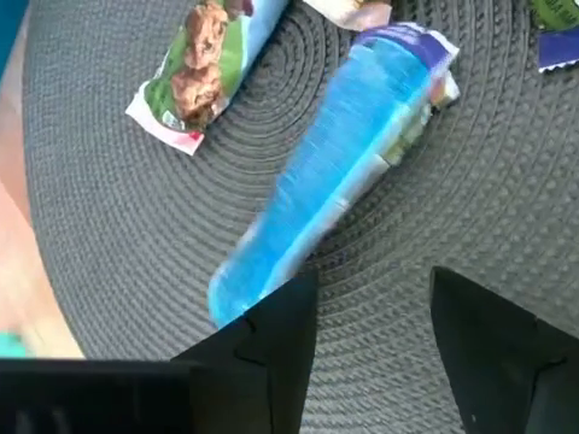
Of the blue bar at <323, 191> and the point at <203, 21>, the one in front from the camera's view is the blue bar at <323, 191>.
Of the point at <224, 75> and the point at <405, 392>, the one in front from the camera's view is the point at <405, 392>.
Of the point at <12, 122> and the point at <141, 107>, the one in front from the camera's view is the point at <141, 107>.
